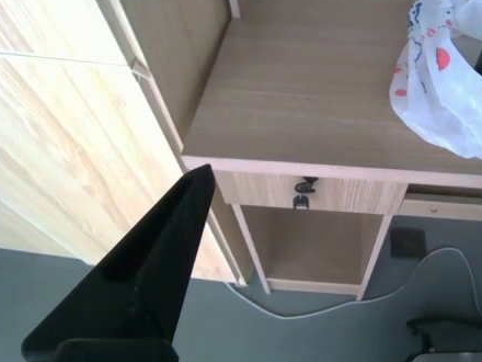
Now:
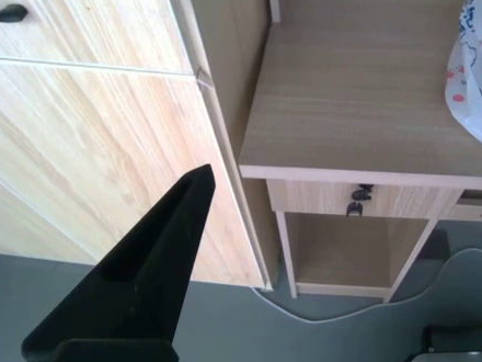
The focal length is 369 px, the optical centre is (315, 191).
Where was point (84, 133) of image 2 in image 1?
[35, 123]
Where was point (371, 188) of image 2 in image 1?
[315, 181]
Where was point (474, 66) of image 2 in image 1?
[419, 61]
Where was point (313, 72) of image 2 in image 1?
[266, 67]
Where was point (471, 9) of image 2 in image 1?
[418, 5]
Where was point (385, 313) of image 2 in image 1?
[360, 310]
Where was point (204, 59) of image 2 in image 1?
[138, 50]
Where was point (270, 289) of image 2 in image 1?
[243, 284]
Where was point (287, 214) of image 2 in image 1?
[243, 207]
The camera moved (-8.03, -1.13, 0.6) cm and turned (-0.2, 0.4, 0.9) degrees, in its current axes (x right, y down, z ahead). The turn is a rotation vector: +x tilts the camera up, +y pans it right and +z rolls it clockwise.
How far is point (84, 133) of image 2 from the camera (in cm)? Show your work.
Match in image 1: (35, 123)
Lens distortion: small
With the camera's turn undone = (35, 123) rotated by (0.2, -0.4, -0.9) degrees = (30, 126)
Shift in x = 30 − 84 = -54 px
Pixels from centre = 30 − 315 = -285 px
Depth = (focal length × move right − pixels from centre × move ahead) ÷ shift = (369 × (-8.03) − (-285) × 0.6) ÷ (-54) = (-2963.07 − (-171)) ÷ (-54) = -2792.07 ÷ (-54) = 51.7 cm
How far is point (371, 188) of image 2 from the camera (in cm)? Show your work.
Match in image 1: (315, 181)
Lens distortion: small
With the camera's turn undone = (315, 181) rotated by (0.2, -0.4, -0.9) degrees = (312, 180)
Shift in x = 312 − 371 = -59 px
Pixels from centre = 312 − 315 = -3 px
Depth = (focal length × move right − pixels from centre × move ahead) ÷ shift = (369 × (-8.03) − (-3) × 0.6) ÷ (-59) = (-2963.07 − (-1.8)) ÷ (-59) = -2961.27 ÷ (-59) = 50.2 cm
